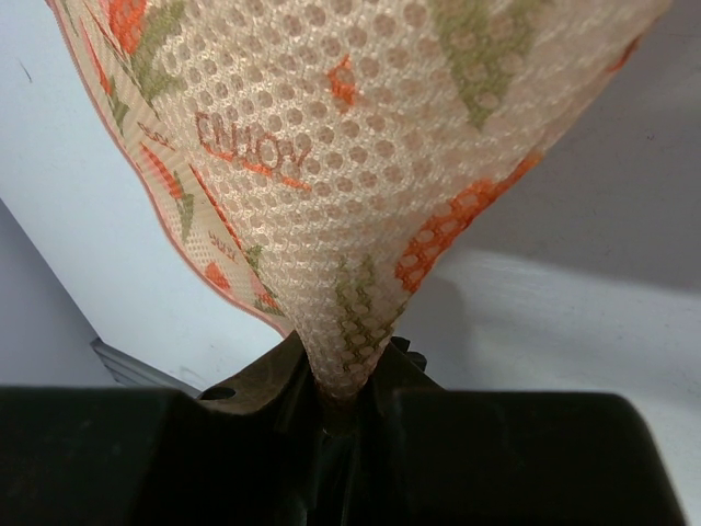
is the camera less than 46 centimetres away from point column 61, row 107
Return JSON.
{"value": true}

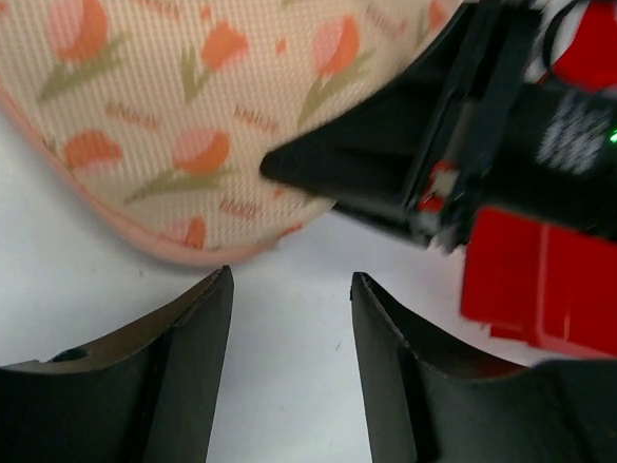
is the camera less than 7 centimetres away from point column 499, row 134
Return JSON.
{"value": false}

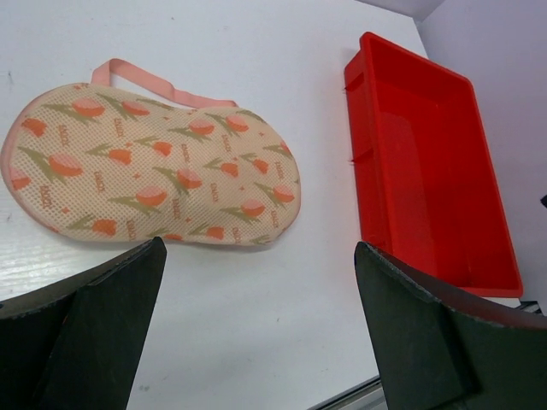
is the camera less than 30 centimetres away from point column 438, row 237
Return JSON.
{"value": false}

